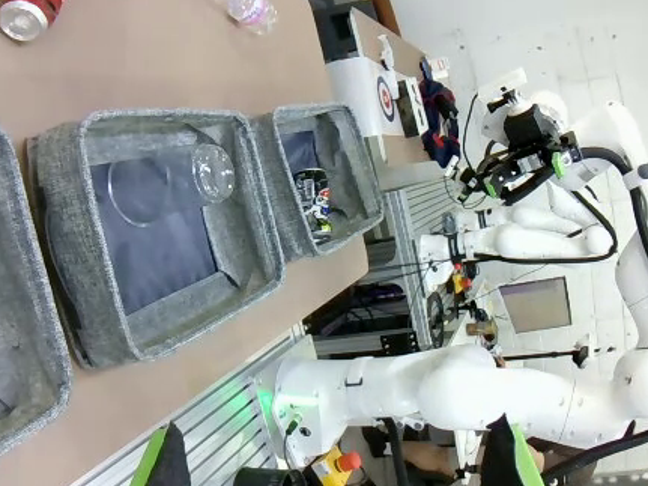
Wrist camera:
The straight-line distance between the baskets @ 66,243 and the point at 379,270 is 1740 mm.
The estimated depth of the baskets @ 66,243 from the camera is 427 mm.
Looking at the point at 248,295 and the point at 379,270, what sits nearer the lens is the point at 248,295.
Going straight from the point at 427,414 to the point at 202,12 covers 716 mm.
